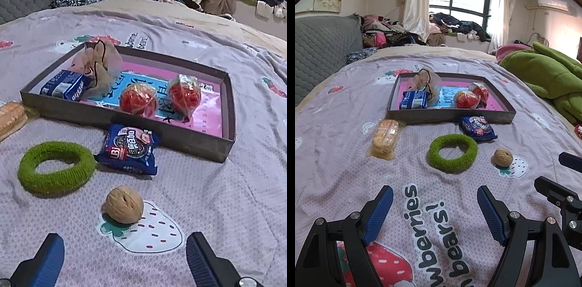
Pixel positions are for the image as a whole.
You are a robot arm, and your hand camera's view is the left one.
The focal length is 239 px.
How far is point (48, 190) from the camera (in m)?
0.215
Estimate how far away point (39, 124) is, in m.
0.307
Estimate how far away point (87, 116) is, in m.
0.301
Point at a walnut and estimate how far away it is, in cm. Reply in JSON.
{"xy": [124, 204], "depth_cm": 20.0}
